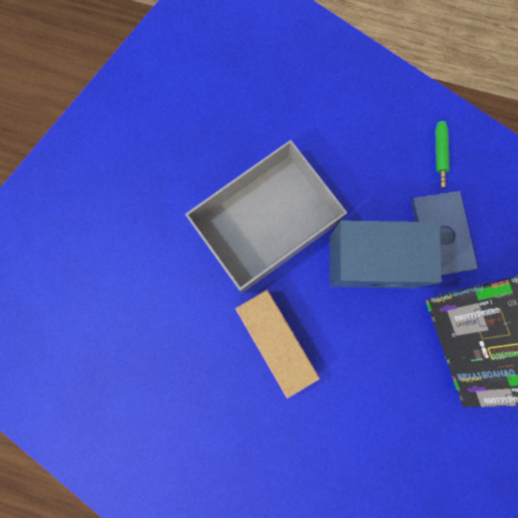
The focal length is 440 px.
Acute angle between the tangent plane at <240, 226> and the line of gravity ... 90 deg
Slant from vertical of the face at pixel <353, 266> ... 90 deg
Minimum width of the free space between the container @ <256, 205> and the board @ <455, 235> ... 6.0 cm
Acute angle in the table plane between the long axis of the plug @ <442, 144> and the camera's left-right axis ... 88 deg
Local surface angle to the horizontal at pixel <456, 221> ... 0 deg
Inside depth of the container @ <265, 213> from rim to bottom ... 2.9 cm
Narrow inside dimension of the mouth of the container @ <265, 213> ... 6.9 cm
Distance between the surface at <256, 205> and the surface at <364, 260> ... 10.9 cm
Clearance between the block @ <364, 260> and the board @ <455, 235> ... 0.5 cm
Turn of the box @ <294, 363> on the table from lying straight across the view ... 60 deg
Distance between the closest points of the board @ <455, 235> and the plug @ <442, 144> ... 0.6 cm
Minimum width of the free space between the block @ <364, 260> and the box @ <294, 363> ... 4.6 cm
